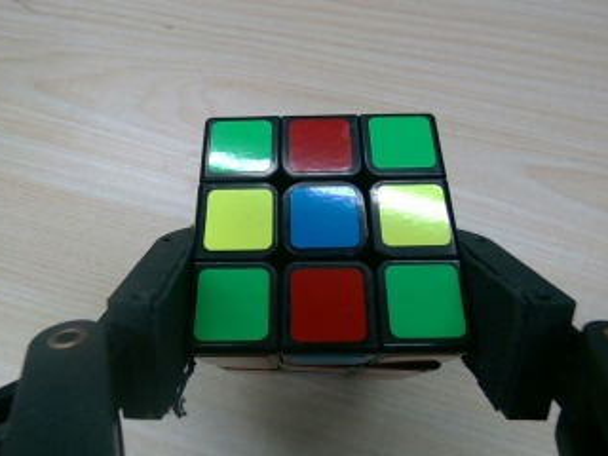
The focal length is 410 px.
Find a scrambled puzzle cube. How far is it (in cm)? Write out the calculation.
Position in the image: (327, 293)
Edge pixels: (198, 243), (455, 243)
Span in pixels = 455 − 198 = 257 px
Real span ≈ 5.3 cm
Distance from the camera = focal length × real span / span in pixels = 410 × 5.3 / 257 = 8.5 cm
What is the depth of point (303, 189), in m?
0.090
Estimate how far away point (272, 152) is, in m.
0.095
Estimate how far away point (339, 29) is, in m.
0.225
